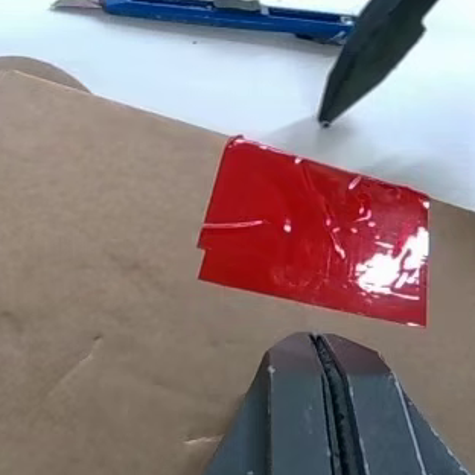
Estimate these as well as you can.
[request] Would you say the tape located at (315,232) is narrower than 10 cm? Format: JSON
[reply] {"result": true}
[request] The tape located at (315,232) is the target. Does the blue cutter located at (212,11) need to go farther from the camera or closer to it to reach it? Answer with one word. Format: JSON
[reply] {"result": "closer"}
[request] Seen from the wrist camera, is moving the blue cutter located at (212,11) toward the tape located at (315,232) a move to the right or to the left? Format: JSON
[reply] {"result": "right"}
[request] For reaching the blue cutter located at (212,11), does the tape located at (315,232) go up or down in the picture? Format: JSON
[reply] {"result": "up"}
